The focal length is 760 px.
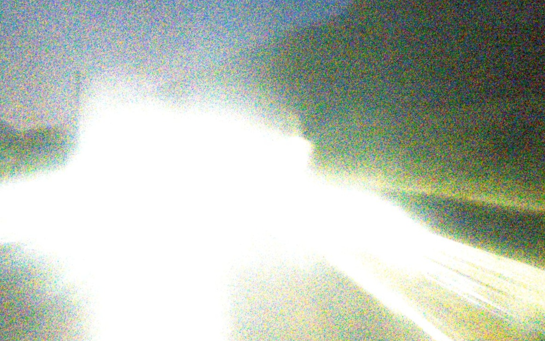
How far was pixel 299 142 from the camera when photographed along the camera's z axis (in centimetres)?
4002

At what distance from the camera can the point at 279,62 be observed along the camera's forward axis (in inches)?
1567

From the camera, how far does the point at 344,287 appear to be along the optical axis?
33.6 ft

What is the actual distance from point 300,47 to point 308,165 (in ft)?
19.3

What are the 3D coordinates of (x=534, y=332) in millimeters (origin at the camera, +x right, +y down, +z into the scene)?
(2288, 1342, 6658)

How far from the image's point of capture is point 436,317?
26.2 feet

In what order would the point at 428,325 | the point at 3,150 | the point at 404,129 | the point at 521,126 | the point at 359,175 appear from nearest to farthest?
1. the point at 428,325
2. the point at 521,126
3. the point at 3,150
4. the point at 359,175
5. the point at 404,129

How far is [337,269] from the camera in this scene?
1181 centimetres

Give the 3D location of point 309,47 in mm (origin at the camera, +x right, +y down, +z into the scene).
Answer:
(1951, -6104, 39537)

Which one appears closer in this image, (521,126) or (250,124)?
(521,126)

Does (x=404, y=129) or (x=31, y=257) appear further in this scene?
(x=404, y=129)

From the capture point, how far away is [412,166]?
1084 inches

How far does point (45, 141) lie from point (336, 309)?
78.3ft

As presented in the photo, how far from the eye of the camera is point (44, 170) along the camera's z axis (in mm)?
29624

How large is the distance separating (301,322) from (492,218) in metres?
7.59

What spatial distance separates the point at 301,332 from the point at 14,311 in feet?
10.6

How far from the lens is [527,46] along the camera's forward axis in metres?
42.1

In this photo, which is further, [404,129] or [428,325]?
[404,129]

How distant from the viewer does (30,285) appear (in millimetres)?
10083

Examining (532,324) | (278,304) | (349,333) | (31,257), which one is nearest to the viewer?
(532,324)

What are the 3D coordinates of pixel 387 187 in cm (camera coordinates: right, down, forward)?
(399, 56, 2640)

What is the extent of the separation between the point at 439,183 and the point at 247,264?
10.1 metres

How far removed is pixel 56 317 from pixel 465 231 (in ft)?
28.5
